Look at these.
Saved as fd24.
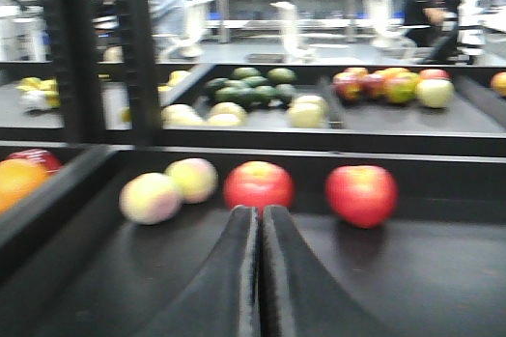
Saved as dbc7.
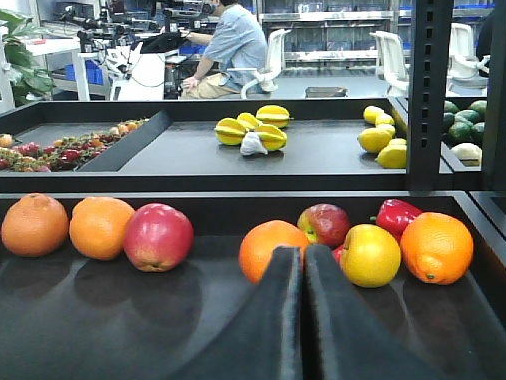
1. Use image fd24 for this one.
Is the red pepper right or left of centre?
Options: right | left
left
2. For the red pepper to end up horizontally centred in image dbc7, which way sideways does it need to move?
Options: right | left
left
